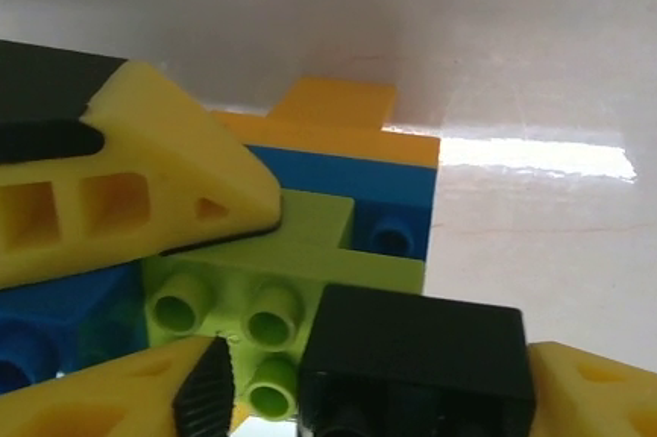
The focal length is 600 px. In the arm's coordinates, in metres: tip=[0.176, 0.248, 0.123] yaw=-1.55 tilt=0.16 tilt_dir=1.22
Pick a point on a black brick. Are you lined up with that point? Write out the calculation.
Black brick: at (414, 374)
Going straight down, the gripper lands at: (375, 366)
Gap right in the image ≈ 0.007 m
Gap up in the image ≈ 0.009 m
Image right, in the arm's axes = (cos(yaw), sin(yaw)) = (cos(-1.55), sin(-1.55)) = (0.021, -1.000)
Image up, in the arm's axes = (-sin(yaw), cos(yaw)) = (1.000, 0.021)
Move = gap right × image right + gap up × image up = 0.007 × (0.021, -1.000) + 0.009 × (1.000, 0.021) = (0.009, -0.007) m
Goal = tip + move = (0.176, 0.248) + (0.009, -0.007) = (0.185, 0.241) m
Length of the move = √(0.009² + (-0.007)²) = 0.011 m
Lined up (within 0.02 m)? 0.011 < 0.02, so yes
